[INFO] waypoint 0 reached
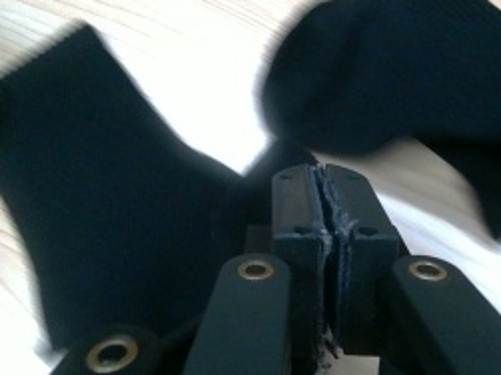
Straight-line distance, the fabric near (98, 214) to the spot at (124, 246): 1.8cm.
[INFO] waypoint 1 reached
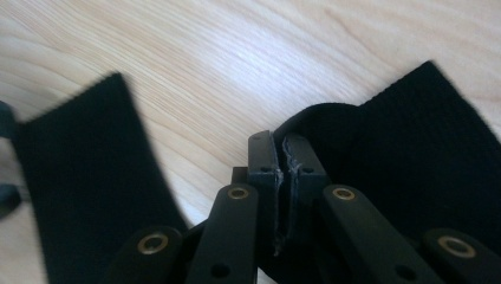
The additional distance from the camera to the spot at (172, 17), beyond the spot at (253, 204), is 8.6cm.
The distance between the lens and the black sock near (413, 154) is 9.5cm.
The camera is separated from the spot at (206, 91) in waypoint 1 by 14.0cm.
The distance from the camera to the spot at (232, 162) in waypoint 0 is 17.8cm.
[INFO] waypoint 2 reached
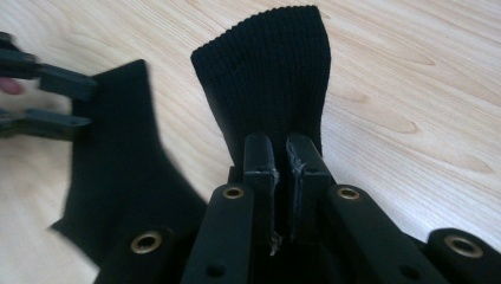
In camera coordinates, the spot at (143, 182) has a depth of 19.2cm.
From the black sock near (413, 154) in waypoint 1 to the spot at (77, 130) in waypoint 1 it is 16.8cm.
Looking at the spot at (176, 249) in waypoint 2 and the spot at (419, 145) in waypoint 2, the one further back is the spot at (419, 145) in waypoint 2.
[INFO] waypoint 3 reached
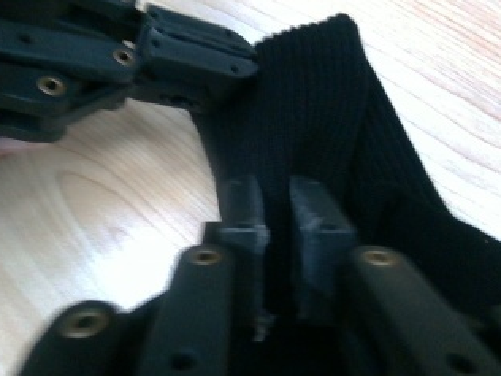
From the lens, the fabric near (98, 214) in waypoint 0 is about 17.4cm away.
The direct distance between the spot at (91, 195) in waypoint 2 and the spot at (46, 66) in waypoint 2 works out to 11.3cm.
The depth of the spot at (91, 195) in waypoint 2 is 19.2cm.
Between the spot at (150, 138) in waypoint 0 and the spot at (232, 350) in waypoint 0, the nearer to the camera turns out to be the spot at (232, 350) in waypoint 0.
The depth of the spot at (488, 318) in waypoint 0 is 5.9cm.
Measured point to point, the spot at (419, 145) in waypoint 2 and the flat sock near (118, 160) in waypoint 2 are 22.7cm apart.
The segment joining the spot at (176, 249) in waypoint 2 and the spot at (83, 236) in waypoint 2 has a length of 16.5cm.
